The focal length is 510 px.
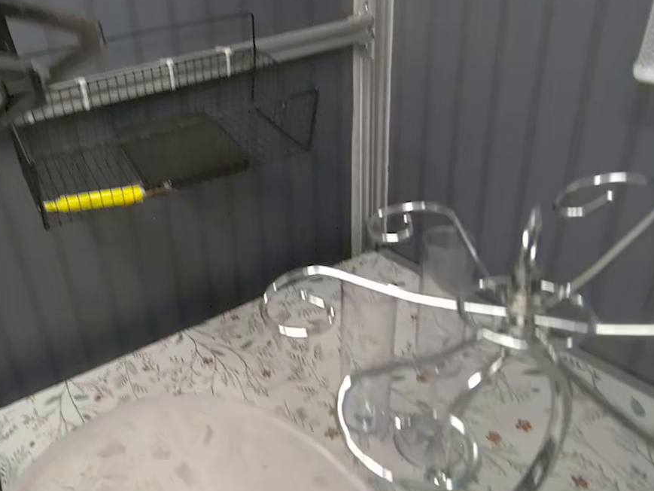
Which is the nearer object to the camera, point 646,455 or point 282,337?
point 646,455

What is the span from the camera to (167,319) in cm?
82.8

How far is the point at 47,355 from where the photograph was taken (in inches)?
27.84

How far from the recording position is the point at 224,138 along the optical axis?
660 millimetres

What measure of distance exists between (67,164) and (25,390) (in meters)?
0.35

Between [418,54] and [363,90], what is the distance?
10.4 centimetres

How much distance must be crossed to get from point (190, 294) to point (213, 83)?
33.0 cm

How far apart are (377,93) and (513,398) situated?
49.5 cm

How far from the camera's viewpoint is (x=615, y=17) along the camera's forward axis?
64.7cm

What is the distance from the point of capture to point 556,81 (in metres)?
0.72

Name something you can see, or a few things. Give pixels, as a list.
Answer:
- wine glass rack (519, 304)

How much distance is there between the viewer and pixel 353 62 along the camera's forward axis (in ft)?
2.95

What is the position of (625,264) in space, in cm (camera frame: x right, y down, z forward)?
(34.1, 2.1, 73.0)

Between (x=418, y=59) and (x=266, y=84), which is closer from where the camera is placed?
(x=266, y=84)

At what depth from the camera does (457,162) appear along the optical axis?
2.850ft

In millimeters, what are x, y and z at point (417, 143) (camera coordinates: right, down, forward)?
(136, -160, 915)

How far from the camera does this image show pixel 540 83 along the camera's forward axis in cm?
73.3

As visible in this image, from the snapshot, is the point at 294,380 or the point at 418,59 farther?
the point at 418,59
